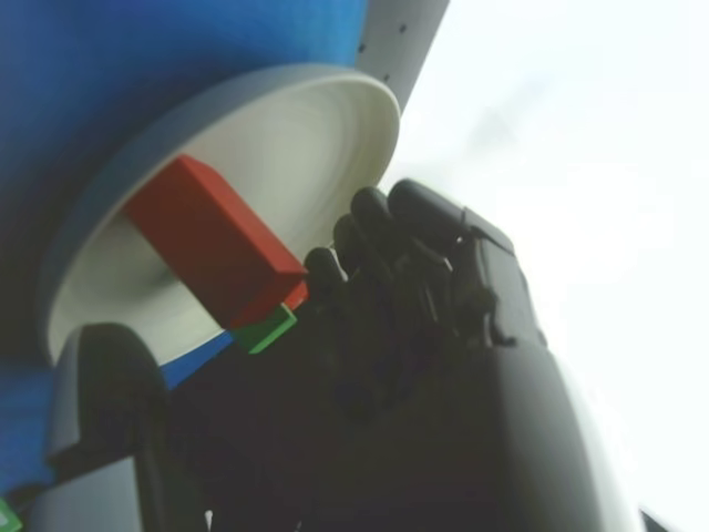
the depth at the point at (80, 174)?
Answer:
Approximately 11.1 centimeters.
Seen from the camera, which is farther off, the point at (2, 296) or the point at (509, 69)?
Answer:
The point at (509, 69).
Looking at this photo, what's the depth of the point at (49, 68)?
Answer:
Approximately 8.4 centimeters.
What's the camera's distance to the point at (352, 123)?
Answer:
Approximately 20.1 centimeters.
